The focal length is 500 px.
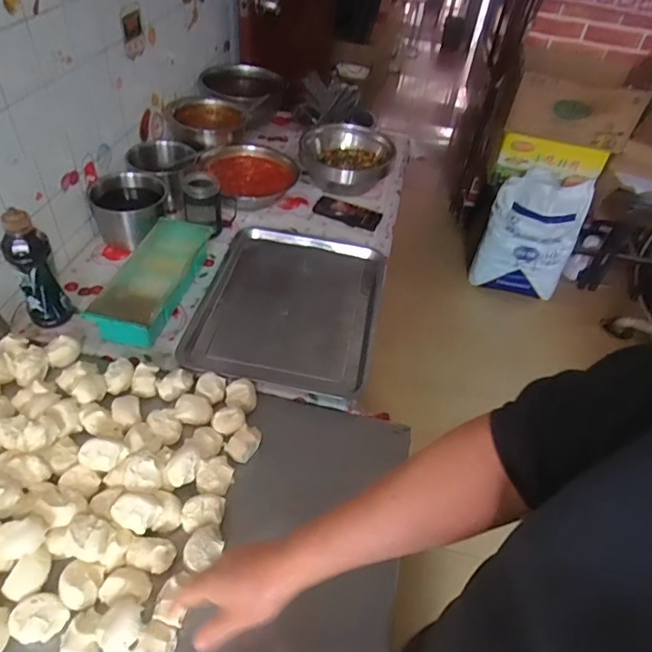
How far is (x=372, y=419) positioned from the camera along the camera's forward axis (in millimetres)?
831

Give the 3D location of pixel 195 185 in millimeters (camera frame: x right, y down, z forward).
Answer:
(-275, -297, 1054)

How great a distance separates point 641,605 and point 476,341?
1887 mm

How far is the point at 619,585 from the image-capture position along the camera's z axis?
0.23 meters

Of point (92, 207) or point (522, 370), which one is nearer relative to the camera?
point (92, 207)

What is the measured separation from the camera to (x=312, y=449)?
774 mm

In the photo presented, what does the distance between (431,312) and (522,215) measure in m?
0.52

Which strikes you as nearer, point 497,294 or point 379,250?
point 379,250

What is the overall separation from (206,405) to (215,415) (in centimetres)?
3.0

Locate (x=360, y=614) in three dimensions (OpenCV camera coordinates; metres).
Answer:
(0.049, 0.408, 0.707)

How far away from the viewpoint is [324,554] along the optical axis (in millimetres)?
447

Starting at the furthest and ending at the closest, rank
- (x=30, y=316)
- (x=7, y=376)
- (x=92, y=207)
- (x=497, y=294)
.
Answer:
(x=497, y=294) → (x=92, y=207) → (x=30, y=316) → (x=7, y=376)

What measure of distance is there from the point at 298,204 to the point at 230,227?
0.583ft

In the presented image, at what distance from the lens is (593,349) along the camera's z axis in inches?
80.91

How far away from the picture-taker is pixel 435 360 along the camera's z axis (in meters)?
1.97

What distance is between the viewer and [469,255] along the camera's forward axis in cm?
223.6

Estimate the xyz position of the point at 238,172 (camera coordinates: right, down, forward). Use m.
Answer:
(-0.214, -0.377, 1.224)

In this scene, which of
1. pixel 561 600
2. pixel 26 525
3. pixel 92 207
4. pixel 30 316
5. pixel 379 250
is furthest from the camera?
pixel 379 250

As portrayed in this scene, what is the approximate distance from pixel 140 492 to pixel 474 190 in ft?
6.98

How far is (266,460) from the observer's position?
748 millimetres

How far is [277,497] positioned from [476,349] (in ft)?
4.87

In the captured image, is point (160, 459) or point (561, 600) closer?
point (561, 600)

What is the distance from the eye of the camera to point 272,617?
18.04 inches
